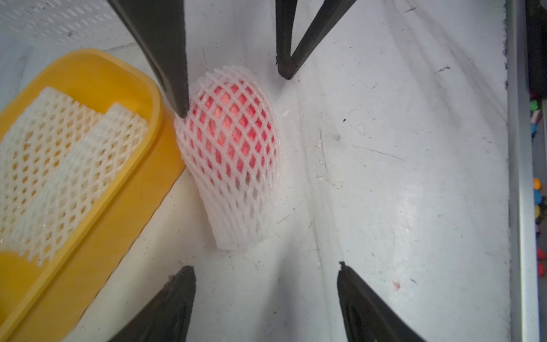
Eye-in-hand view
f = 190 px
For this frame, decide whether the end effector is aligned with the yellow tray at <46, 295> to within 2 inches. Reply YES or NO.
NO.
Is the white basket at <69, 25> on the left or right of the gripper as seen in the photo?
left
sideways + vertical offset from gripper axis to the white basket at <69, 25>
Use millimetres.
251 to the left and 130 up
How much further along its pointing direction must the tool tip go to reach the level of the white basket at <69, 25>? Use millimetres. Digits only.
229
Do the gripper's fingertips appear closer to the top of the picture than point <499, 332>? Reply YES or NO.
YES.
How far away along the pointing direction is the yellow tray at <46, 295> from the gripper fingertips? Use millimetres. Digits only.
14
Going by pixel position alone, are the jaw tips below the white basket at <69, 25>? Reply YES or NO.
YES.
